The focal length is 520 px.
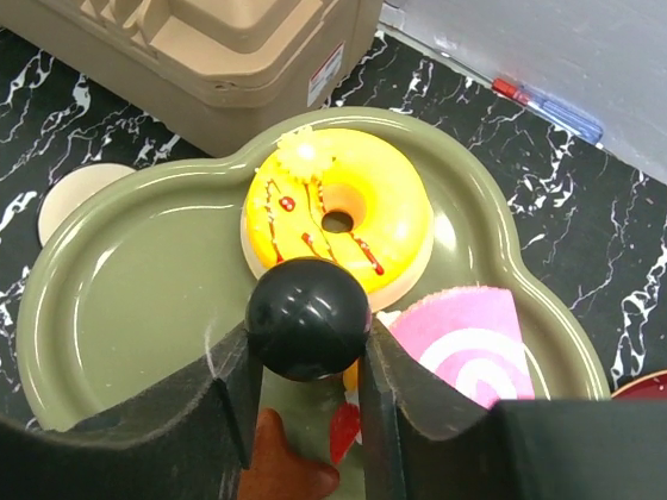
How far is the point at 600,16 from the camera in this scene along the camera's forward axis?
439 mm

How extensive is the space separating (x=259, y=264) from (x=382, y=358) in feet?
0.250

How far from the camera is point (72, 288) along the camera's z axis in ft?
0.582

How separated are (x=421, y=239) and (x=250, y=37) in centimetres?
17.2

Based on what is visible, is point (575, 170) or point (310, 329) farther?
point (575, 170)

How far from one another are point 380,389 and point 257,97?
0.256 metres

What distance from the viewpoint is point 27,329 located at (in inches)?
6.62

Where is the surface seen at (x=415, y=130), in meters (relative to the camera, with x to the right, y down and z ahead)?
(0.032, -0.047, 0.204)

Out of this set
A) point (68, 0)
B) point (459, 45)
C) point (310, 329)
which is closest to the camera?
point (310, 329)

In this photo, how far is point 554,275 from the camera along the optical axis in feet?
1.516

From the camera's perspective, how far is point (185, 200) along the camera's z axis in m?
0.191

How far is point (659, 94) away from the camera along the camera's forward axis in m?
0.458

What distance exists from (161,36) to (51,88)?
0.864ft

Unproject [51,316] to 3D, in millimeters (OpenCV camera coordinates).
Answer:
(-95, 22, 172)

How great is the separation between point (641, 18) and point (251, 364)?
45.6 cm

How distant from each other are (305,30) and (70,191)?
195 millimetres

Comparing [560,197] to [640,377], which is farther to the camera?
[560,197]

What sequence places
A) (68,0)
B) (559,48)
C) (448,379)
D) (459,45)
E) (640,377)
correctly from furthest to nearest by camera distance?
(459,45), (559,48), (640,377), (68,0), (448,379)

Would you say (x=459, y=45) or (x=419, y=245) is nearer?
(x=419, y=245)

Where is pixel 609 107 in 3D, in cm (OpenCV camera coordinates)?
(26.4, -13.6, 49.5)

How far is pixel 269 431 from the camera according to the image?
170 mm

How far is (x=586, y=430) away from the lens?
0.032 metres

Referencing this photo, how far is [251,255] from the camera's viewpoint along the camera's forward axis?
175mm
